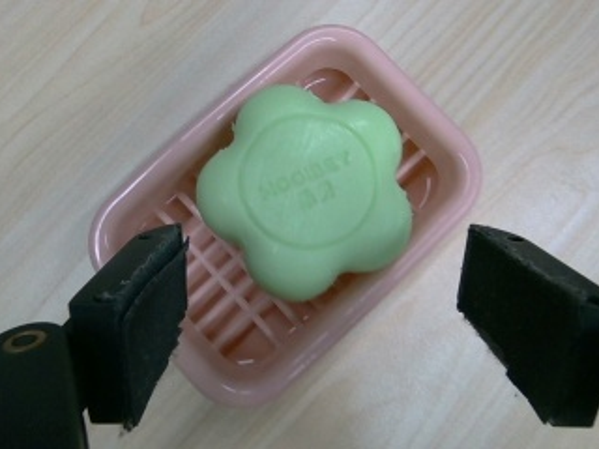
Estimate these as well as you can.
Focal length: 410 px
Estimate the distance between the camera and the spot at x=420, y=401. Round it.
Estimated at 16 cm.

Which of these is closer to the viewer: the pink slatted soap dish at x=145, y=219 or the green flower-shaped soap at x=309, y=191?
It looks like the green flower-shaped soap is nearer.

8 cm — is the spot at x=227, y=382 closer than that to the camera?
No

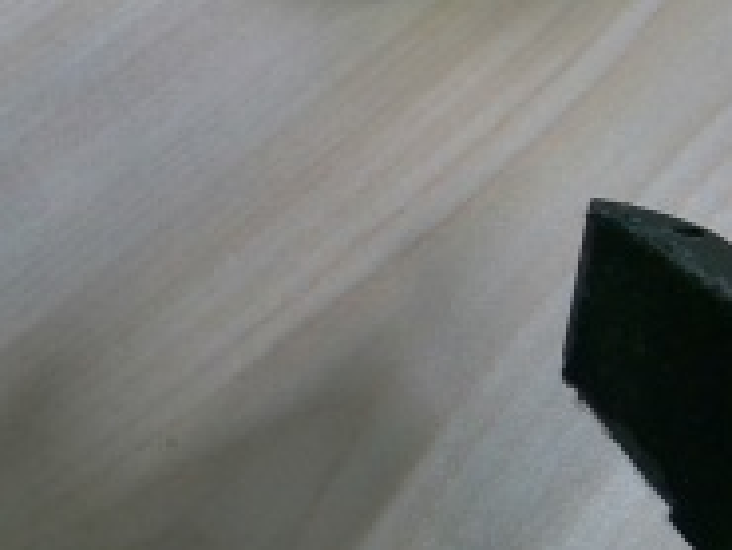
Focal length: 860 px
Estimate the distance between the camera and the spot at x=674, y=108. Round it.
Estimated at 15 cm.

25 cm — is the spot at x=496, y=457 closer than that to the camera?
Yes

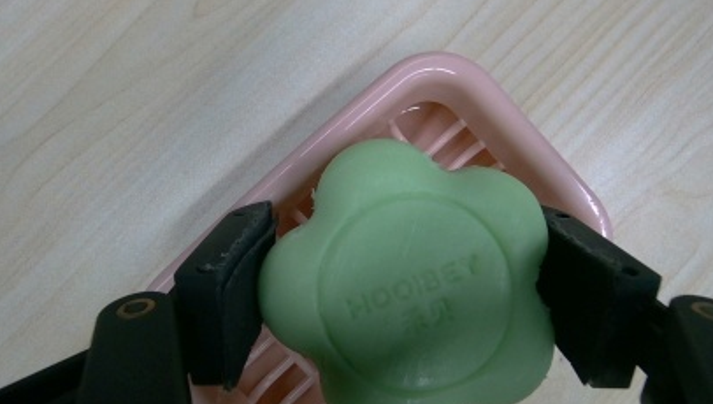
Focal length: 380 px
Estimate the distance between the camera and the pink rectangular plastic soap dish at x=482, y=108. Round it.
Estimated at 11 cm.

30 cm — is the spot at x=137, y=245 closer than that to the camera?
Yes

